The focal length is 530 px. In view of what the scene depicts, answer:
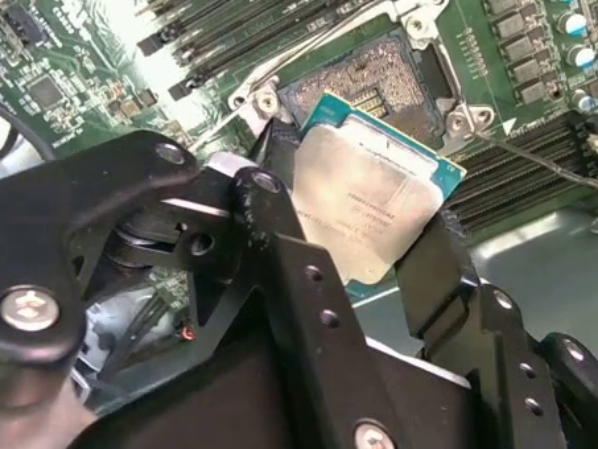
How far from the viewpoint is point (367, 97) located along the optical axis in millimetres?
230

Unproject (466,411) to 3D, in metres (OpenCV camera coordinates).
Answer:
(0.029, 0.032, 0.088)

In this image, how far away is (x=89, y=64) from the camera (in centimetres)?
23.0

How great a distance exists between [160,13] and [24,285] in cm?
17.8

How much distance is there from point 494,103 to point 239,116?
0.12m

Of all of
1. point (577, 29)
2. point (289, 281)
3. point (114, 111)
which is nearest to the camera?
point (289, 281)

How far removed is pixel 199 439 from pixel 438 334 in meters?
0.08

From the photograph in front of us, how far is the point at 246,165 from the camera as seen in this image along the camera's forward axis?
0.398 ft

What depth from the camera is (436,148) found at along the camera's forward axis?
0.783ft

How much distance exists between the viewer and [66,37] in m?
0.23

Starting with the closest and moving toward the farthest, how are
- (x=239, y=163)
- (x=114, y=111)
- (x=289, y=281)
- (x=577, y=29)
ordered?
(x=289, y=281) → (x=239, y=163) → (x=577, y=29) → (x=114, y=111)

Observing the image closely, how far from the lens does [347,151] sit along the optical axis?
13.8cm

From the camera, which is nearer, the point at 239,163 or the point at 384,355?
the point at 384,355

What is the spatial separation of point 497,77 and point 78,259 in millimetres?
196

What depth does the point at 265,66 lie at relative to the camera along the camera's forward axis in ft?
0.74

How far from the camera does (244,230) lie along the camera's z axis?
0.330 feet

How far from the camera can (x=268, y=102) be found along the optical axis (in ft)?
0.75

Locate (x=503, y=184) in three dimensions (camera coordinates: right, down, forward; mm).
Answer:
(99, -19, 248)

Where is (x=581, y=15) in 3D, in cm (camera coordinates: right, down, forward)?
(11.4, -8.4, 20.3)

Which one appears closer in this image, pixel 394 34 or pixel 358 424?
pixel 358 424

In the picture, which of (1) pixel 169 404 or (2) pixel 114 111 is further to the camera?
(2) pixel 114 111

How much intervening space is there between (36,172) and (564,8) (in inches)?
8.30

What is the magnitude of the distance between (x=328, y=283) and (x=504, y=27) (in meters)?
0.17
